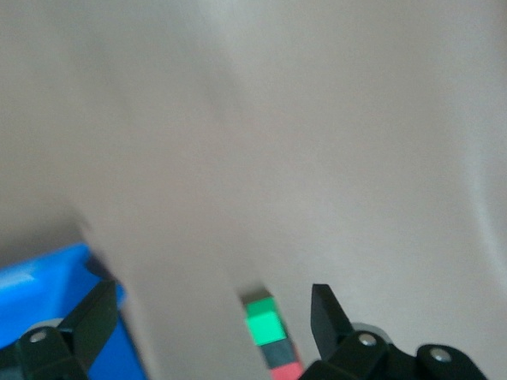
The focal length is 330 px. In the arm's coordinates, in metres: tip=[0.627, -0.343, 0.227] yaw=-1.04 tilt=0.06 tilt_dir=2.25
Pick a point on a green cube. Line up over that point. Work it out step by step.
Green cube: pixel (264, 323)
Where the gripper would land: (237, 218)
Offset right in the image ~ 0.027 m
Offset up in the image ~ -0.119 m
Image right, in the arm's axes = (cos(yaw), sin(yaw)) = (cos(-1.04), sin(-1.04)) = (0.506, -0.862)
Image up, in the arm's axes = (-sin(yaw), cos(yaw)) = (0.862, 0.506)
Move = offset right * image right + offset up * image up = 0.027 * (0.506, -0.862) + (-0.119) * (0.862, 0.506) = (-0.089, -0.083) m
Goal = tip + move = (0.627, -0.343) + (-0.089, -0.083) = (0.538, -0.426) m
Distance to move = sqrt((-0.089)**2 + (-0.083)**2) = 0.122 m
Lined up already (within 0.02 m)? 0.122 >= 0.02, so no
